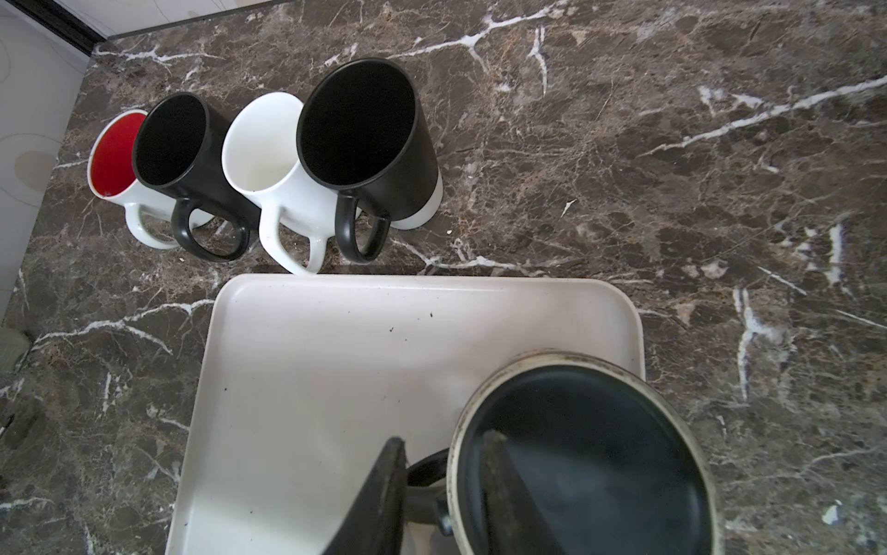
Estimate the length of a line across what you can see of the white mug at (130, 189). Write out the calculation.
True size ≈ 12.1 cm
Opposite edges: (109, 122), (149, 246)
Size in the image = √((149 - 109)² + (246 - 122)²) = 130 px
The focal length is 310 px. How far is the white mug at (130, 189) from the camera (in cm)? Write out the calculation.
Depth = focal length · true size / size in the image = 310 · 12.1 / 130 = 28.9 cm
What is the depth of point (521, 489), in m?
0.07
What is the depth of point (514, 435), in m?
0.14
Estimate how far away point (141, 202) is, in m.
0.29
